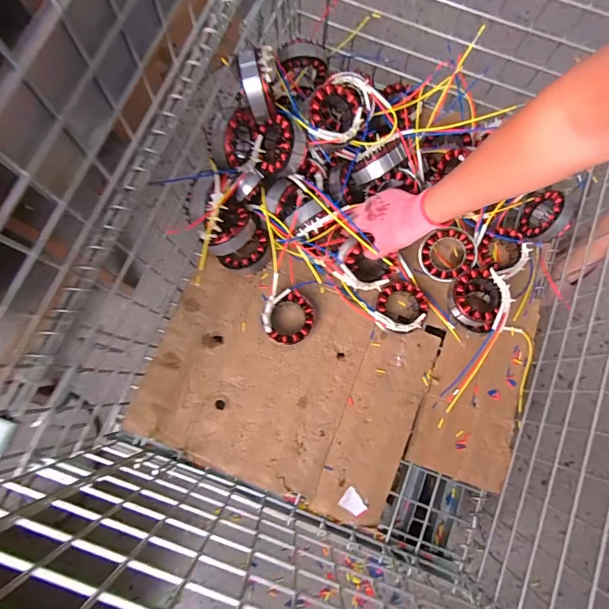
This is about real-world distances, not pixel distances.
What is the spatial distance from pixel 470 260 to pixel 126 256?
513mm

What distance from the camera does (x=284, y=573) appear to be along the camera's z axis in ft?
2.419

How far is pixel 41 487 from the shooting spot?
1.293 ft

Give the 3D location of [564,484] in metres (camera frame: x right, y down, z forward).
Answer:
(0.313, 0.216, 0.476)

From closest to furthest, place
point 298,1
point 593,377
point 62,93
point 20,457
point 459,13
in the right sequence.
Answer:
point 62,93
point 20,457
point 593,377
point 459,13
point 298,1

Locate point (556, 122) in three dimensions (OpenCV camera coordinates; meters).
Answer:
(0.187, -0.135, 0.295)

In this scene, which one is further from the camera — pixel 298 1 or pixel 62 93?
pixel 298 1

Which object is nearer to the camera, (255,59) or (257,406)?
(255,59)

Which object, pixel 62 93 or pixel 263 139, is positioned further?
pixel 263 139

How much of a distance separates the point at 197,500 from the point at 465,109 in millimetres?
771

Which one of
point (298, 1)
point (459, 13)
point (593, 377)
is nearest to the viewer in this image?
point (593, 377)

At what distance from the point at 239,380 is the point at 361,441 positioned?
0.720 feet

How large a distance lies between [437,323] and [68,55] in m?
0.593

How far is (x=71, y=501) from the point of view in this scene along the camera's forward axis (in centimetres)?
39.3

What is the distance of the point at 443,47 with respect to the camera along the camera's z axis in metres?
0.626

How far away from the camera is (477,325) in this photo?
616 mm

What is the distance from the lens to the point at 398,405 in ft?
2.116

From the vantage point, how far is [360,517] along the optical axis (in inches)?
24.03

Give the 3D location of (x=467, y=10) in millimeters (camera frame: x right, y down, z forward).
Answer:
(232, -419, 566)

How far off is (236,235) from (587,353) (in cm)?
50.6

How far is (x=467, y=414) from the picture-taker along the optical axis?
0.643m

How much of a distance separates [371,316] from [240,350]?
0.224m

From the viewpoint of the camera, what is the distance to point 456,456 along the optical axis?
627 millimetres
